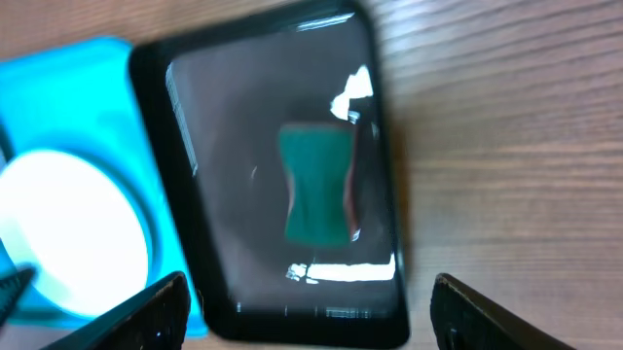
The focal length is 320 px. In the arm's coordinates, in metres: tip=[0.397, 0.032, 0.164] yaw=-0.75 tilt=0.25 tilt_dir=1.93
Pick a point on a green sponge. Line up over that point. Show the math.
Green sponge: pixel (316, 146)
Spot straight below the gripper: (357, 154)
Gap right in the picture ≈ -0.027 m
Gap up in the picture ≈ 0.010 m
Picture right, in the arm's axes = (cos(yaw), sin(yaw)) = (cos(-0.75), sin(-0.75)) = (0.732, -0.682)
Picture up, in the arm's axes = (-sin(yaw), cos(yaw)) = (0.682, 0.732)
Move = gap right * picture right + gap up * picture up = -0.027 * (0.732, -0.682) + 0.010 * (0.682, 0.732) = (-0.013, 0.026) m
New position = tip + move = (0.397, 0.032) + (-0.013, 0.026) = (0.384, 0.058) m
Length of the move = sqrt((-0.013)^2 + 0.026^2) = 0.029 m
Already lined up (within 0.02 m)? 0.029 >= 0.02, so no
